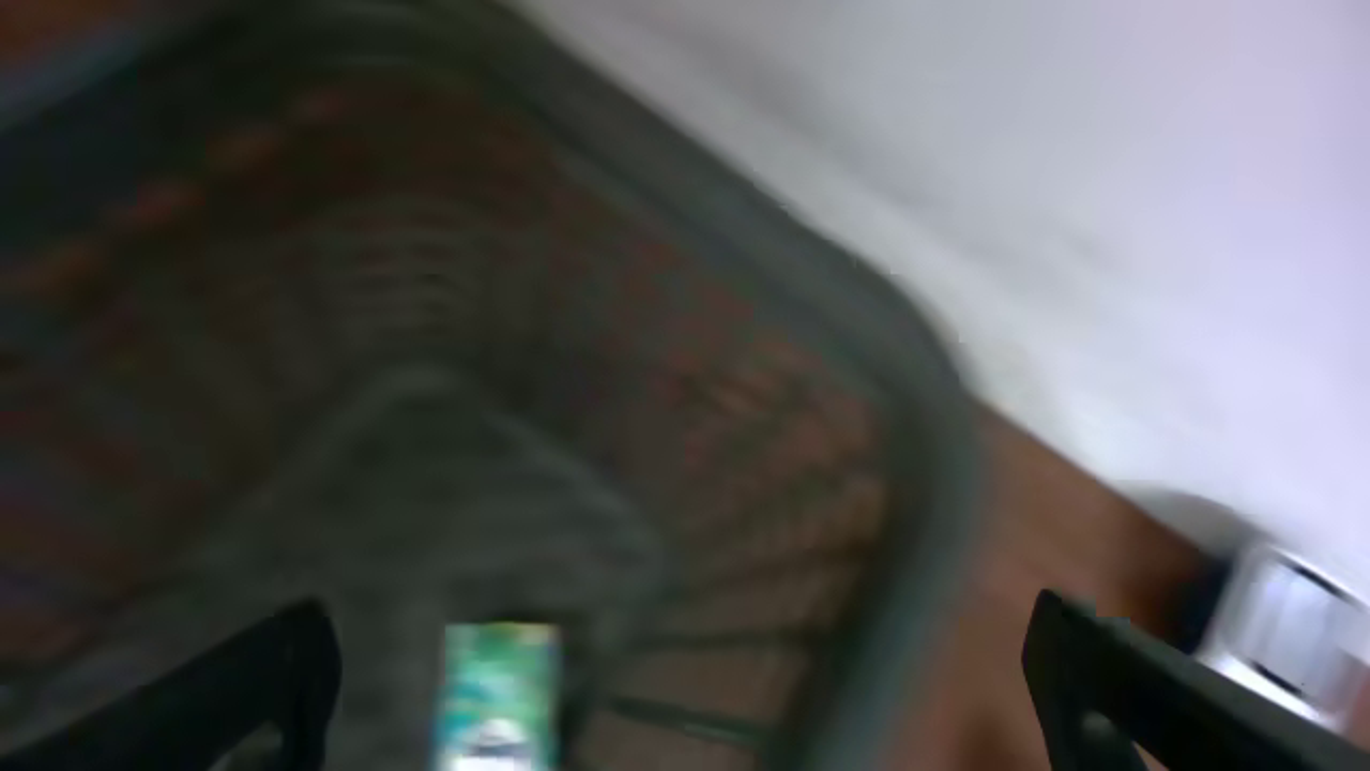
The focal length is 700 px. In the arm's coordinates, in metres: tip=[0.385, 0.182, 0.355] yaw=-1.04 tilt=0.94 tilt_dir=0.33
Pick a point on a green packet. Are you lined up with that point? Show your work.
Green packet: pixel (497, 699)
Going straight down, the gripper lands at: (527, 698)
Offset right in the image: about -0.015 m
Offset up in the image: about 0.000 m
Image right, in the arm's axes = (cos(yaw), sin(yaw)) = (cos(-1.04), sin(-1.04)) = (0.506, -0.862)
Image up, in the arm's axes = (-sin(yaw), cos(yaw)) = (0.862, 0.506)
Move = offset right * image right + offset up * image up = -0.015 * (0.506, -0.862) + 0.000 * (0.862, 0.506) = (-0.008, 0.013) m
Goal = tip + move = (0.385, 0.182) + (-0.008, 0.013) = (0.377, 0.195) m
Distance to move = sqrt((-0.008)^2 + 0.013^2) = 0.015 m
Lined up (within 0.02 m)? 0.015 < 0.02, so yes
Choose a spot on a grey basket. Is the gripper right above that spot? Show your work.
Grey basket: pixel (416, 318)
Going straight down, the gripper lands at: (527, 698)
Offset right in the image: about -0.086 m
Offset up in the image: about 0.192 m
Image right, in the arm's axes = (cos(yaw), sin(yaw)) = (cos(-1.04), sin(-1.04)) = (0.506, -0.862)
Image up, in the arm's axes = (-sin(yaw), cos(yaw)) = (0.862, 0.506)
Move = offset right * image right + offset up * image up = -0.086 * (0.506, -0.862) + 0.192 * (0.862, 0.506) = (0.122, 0.171) m
Goal = tip + move = (0.385, 0.182) + (0.122, 0.171) = (0.507, 0.353) m
Distance to move = sqrt(0.122^2 + 0.171^2) = 0.210 m
Lined up (within 0.02 m)? 0.210 >= 0.02, so no
